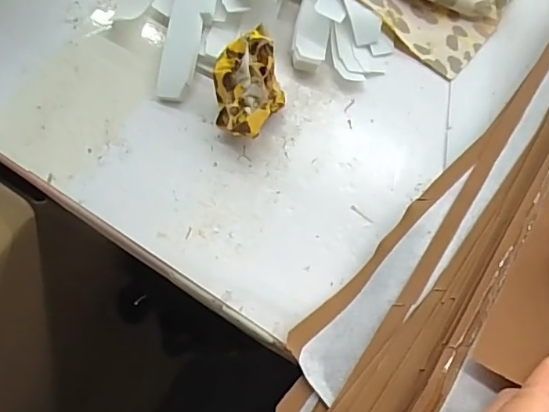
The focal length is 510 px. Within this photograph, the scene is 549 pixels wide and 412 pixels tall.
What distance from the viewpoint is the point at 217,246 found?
292 mm

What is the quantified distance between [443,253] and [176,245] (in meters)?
0.15

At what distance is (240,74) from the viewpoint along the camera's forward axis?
0.948ft

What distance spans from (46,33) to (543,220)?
32.1cm

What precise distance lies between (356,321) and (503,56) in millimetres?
201

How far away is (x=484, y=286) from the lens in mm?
239

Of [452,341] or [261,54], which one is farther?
[261,54]

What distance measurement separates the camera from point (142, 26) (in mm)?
334

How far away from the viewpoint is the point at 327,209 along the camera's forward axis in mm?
299

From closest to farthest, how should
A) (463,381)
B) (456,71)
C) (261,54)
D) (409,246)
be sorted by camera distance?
(463,381) → (409,246) → (261,54) → (456,71)

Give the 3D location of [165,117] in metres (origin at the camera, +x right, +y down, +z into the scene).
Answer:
(-0.067, -0.055, 0.319)

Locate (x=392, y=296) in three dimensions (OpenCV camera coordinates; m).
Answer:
(0.060, 0.046, 0.256)

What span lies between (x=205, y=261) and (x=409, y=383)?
12.7 centimetres

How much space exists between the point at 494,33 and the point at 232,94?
182mm

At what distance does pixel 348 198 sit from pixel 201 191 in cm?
8.8

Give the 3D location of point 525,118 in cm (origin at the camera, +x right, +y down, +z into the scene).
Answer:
(14.7, -5.1, 28.6)

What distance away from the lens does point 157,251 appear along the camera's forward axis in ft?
0.95

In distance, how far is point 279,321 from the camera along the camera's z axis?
0.914ft

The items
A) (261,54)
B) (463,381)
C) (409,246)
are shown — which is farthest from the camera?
(261,54)

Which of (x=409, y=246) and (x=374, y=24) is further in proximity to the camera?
(x=374, y=24)

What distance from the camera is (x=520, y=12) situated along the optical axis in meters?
0.33

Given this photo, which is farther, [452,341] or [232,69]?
[232,69]

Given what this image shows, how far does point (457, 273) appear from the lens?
250 mm
